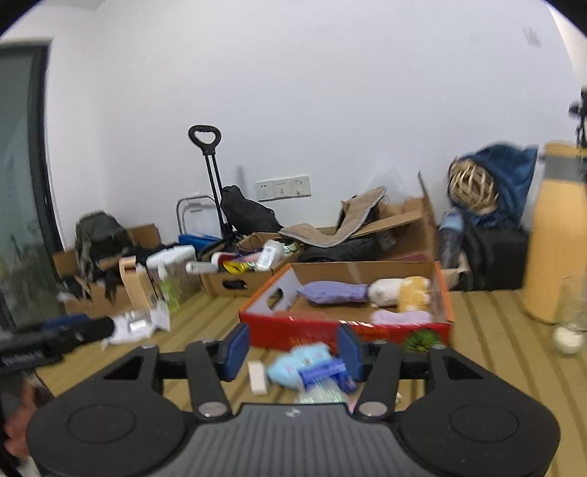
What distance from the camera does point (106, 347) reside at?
0.49m

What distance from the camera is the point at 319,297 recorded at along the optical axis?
528mm

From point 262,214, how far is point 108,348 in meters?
0.72

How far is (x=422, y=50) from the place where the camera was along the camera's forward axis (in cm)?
73.0

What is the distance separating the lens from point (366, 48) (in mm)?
804

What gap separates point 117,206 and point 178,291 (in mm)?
1322

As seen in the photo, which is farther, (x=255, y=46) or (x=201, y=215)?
(x=201, y=215)

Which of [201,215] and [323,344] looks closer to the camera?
[323,344]

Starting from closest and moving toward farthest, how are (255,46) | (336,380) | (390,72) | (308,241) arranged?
(336,380), (308,241), (390,72), (255,46)

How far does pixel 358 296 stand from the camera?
49.5cm

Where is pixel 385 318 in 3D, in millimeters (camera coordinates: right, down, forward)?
(140, 81, 397)

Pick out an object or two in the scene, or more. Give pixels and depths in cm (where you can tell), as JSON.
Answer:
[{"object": "blue plush", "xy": [305, 361], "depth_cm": 34.3}, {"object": "glass", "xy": [572, 312]}]

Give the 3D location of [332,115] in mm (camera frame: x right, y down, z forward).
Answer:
(151, -600, 969)

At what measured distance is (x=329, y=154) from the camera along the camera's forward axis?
3.405 ft

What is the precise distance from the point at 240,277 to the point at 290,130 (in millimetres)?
736

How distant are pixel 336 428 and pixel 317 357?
0.31 m

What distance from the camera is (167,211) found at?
140.9 centimetres

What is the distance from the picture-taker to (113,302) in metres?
0.86
